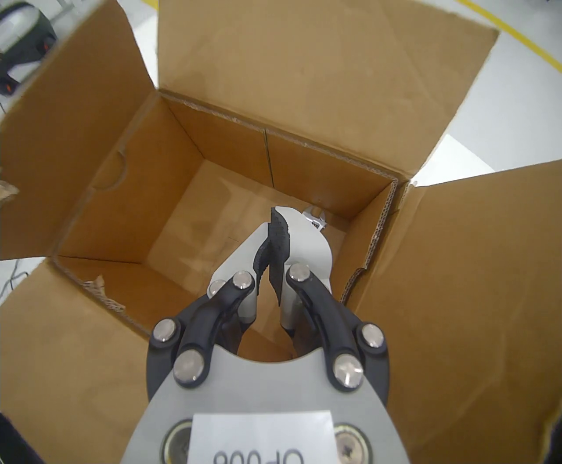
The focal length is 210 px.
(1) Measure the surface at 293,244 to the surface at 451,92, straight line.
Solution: about 171mm
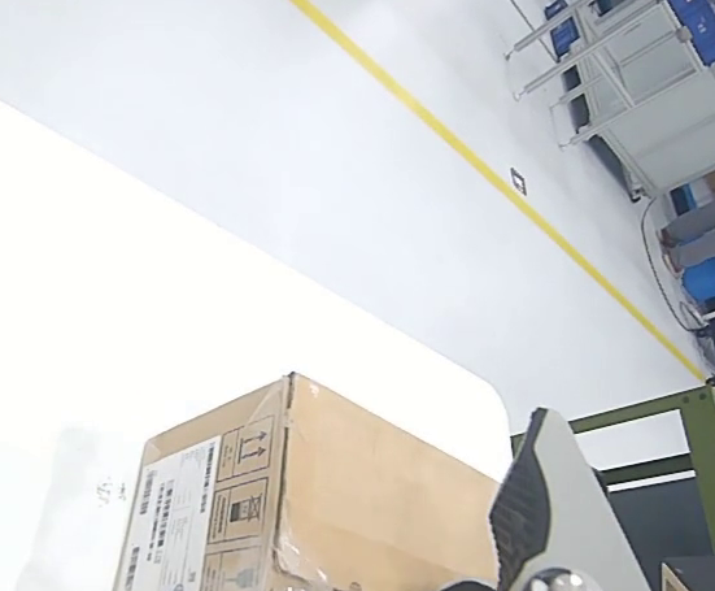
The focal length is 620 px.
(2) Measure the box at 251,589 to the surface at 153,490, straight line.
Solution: about 143mm
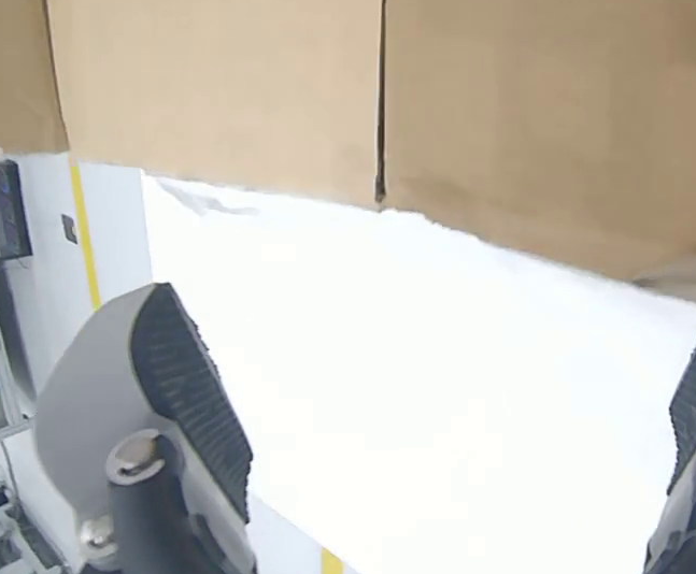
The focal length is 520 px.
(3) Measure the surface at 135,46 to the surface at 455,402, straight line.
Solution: about 292mm
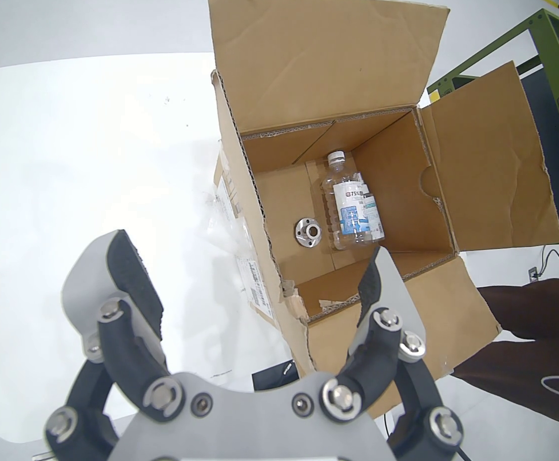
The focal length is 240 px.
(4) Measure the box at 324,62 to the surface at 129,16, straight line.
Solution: about 1298mm
